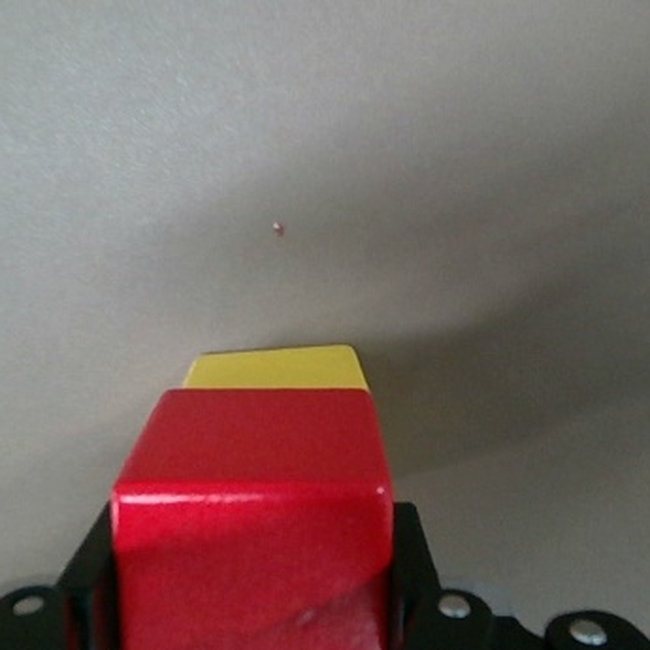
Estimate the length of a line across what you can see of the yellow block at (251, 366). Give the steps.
Real size ≈ 5.0 cm
Opposite edges: (191, 366), (360, 368)
Apparent size = sqrt((360 - 191)^2 + (368 - 366)^2) = 169 px
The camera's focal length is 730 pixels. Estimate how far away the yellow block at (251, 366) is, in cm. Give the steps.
Depth = focal length * real size / apparent size = 730 * 5.0 / 169 = 21.6 cm
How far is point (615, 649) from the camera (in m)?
0.102
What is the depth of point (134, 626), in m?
0.133
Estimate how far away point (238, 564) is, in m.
0.131
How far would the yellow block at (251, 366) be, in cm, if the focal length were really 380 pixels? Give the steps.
Depth = focal length * real size / apparent size = 380 * 5.0 / 169 = 11.2 cm
